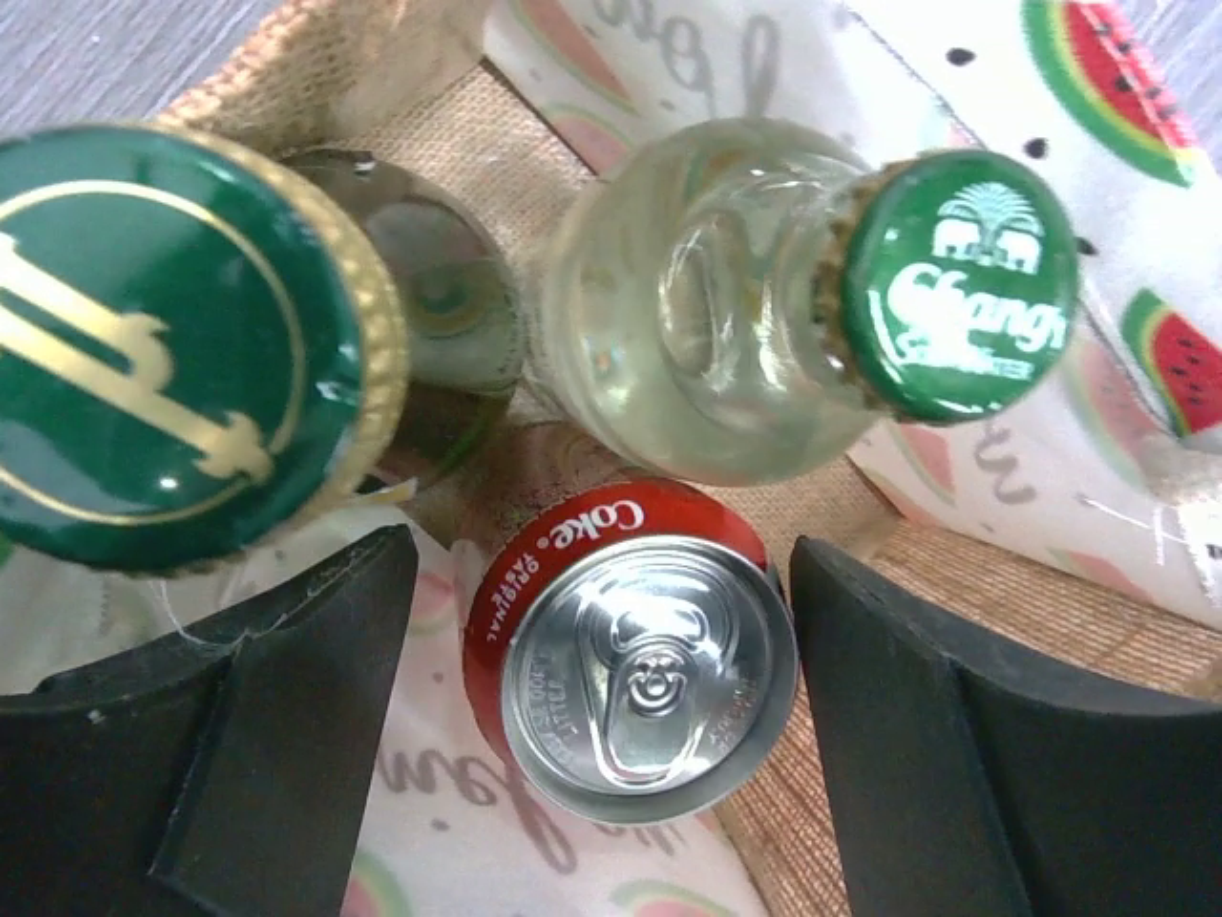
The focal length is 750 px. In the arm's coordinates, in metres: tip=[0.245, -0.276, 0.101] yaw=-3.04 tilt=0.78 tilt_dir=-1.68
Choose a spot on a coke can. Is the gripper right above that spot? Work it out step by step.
Coke can: at (640, 667)
Spot straight below the gripper: (600, 546)
Error right in the picture ≈ 0.002 m
Error up in the picture ≈ -0.015 m
Picture right, in the arm's axes = (cos(yaw), sin(yaw)) = (cos(-3.04), sin(-3.04)) = (-0.995, -0.101)
Picture up, in the arm's axes = (-sin(yaw), cos(yaw)) = (0.101, -0.995)
Move = error right · picture right + error up · picture up = 0.002 · (-0.995, -0.101) + (-0.015) · (0.101, -0.995) = (-0.004, 0.015) m
Goal = tip + move = (0.245, -0.276) + (-0.004, 0.015) = (0.241, -0.261) m
Length of the move = √((-0.004)² + 0.015²) = 0.016 m
Lined up (within 0.02 m)? 0.016 < 0.02, so yes
